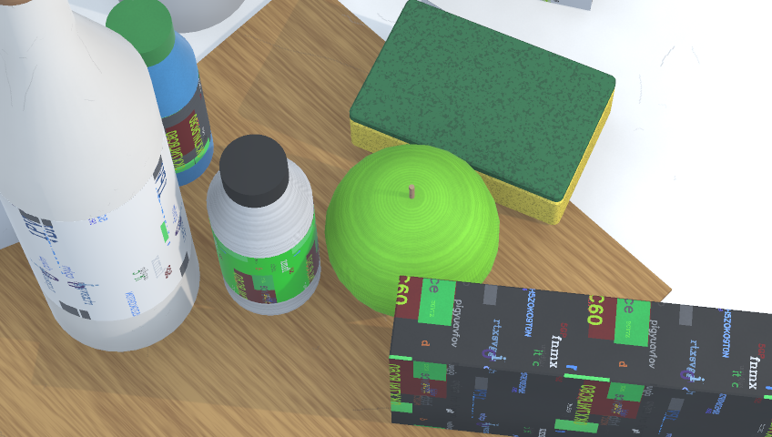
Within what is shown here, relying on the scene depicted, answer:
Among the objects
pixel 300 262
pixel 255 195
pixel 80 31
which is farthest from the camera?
pixel 300 262

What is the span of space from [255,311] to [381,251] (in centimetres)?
9.1

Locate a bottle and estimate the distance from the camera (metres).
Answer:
(264, 227), 0.871 metres

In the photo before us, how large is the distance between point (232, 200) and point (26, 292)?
0.490 ft

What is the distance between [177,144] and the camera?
0.94m

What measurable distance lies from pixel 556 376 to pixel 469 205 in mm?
99

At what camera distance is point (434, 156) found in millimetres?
909

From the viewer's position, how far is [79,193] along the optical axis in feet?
2.58

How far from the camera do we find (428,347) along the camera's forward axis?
0.85 meters

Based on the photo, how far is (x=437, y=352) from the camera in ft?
2.78

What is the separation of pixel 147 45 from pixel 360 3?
7.22 inches

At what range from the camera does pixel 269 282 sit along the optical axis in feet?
3.00

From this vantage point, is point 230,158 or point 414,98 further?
point 414,98

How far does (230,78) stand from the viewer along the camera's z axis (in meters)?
1.01

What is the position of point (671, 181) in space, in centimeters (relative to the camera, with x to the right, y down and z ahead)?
(14.3, -1.9, 98.1)

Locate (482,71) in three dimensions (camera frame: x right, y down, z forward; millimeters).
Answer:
(48, -73, 968)

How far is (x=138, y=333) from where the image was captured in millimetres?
929

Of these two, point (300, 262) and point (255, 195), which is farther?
point (300, 262)
